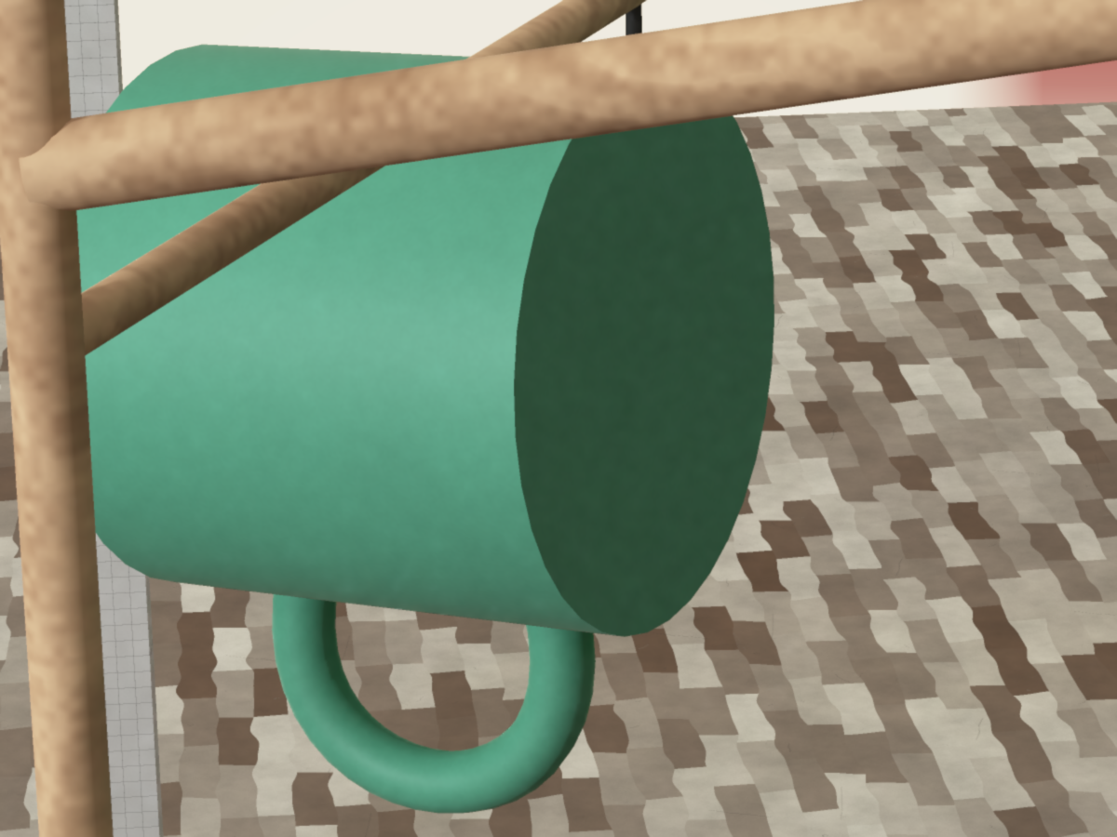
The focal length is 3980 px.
Operator: Give the depth of the spot at pixel column 719, row 124 relative to the camera.
Robot: 594 mm
Operator: Let me know the depth of the spot at pixel column 845, row 265.
Robot: 4038 mm
Operator: Camera-to-spot at pixel column 523, row 793 range?
Robot: 613 mm
Operator: Depth of the spot at pixel column 822, row 199 from the viewer?
Robot: 4272 mm
Operator: Would you say the spot at pixel column 405, row 480 or the spot at pixel column 589, row 68 is farther from the camera?
Robot: The spot at pixel column 405, row 480
